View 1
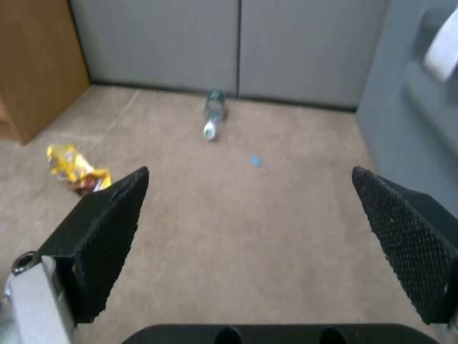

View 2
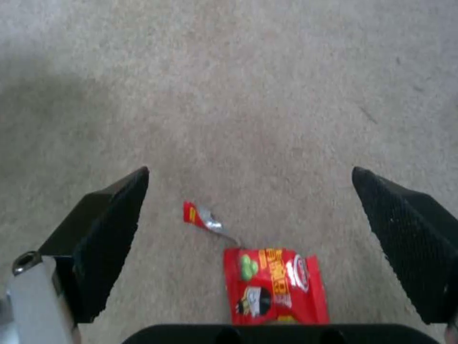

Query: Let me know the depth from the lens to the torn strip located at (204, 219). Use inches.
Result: The torn strip located at (204, 219) sits about 7.8 inches away.
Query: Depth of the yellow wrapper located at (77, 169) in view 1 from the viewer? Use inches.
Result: Looks like 22.5 inches.
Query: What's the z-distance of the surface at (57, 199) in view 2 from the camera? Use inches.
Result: Somewhere near 8.5 inches.
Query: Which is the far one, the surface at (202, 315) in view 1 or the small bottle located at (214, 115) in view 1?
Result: Probably the small bottle located at (214, 115) in view 1.
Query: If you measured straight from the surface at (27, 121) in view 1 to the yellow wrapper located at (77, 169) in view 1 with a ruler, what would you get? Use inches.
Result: Around 9.6 inches.
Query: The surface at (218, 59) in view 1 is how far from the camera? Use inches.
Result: That's 31.8 inches.
